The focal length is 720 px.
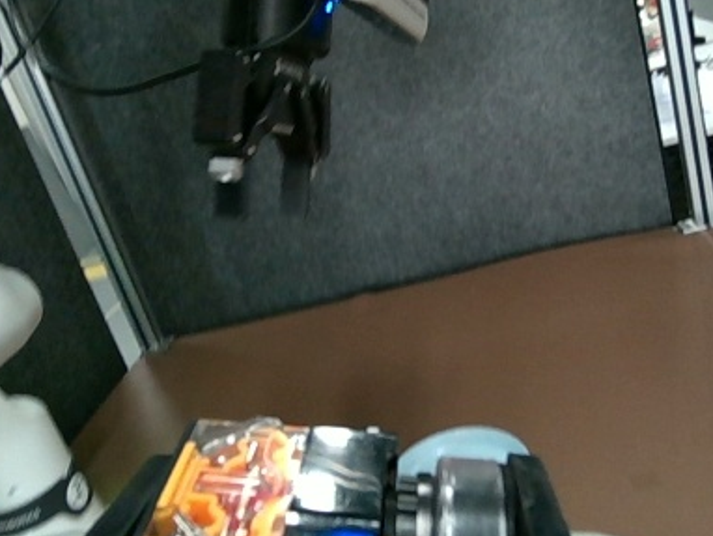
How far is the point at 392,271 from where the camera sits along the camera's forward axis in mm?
1530

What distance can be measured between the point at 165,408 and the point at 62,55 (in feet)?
2.383

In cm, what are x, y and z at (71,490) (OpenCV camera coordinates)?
(-34.0, 26.5, 89.9)

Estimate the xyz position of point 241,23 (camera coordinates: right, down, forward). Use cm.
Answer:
(-7.8, -16.6, 48.6)

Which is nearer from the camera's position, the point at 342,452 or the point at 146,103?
the point at 342,452

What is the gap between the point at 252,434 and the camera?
14.6 cm

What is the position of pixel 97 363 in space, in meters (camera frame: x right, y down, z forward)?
(-0.526, 0.192, 1.514)

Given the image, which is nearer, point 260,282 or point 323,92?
point 323,92

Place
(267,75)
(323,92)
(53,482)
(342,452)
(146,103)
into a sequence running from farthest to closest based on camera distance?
(146,103) > (53,482) > (323,92) > (267,75) > (342,452)

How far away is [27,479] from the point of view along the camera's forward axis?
85.7 cm

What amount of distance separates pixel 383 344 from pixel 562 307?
322 mm

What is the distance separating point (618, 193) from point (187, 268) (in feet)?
3.010

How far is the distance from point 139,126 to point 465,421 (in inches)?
35.88

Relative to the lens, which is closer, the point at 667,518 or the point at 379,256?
the point at 667,518

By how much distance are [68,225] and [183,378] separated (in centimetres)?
40.4

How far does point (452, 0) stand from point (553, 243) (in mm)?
526

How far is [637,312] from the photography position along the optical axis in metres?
1.137

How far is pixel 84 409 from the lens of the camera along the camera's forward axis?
144.4 cm

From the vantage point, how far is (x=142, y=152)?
150.6cm

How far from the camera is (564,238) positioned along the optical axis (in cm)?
146.1

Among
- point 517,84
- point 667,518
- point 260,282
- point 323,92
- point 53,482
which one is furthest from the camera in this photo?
point 260,282

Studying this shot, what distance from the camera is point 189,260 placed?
157.8 cm

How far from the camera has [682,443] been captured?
0.840m
